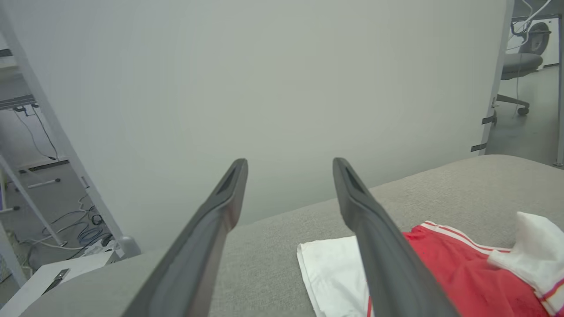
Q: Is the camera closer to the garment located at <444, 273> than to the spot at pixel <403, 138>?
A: Yes.
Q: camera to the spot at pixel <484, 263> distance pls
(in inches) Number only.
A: 8.6
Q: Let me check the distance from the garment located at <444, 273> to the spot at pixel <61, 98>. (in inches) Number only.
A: 30.5
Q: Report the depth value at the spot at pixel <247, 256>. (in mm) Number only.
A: 333
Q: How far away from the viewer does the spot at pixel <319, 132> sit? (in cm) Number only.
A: 59.1
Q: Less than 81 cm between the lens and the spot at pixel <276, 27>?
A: Yes.
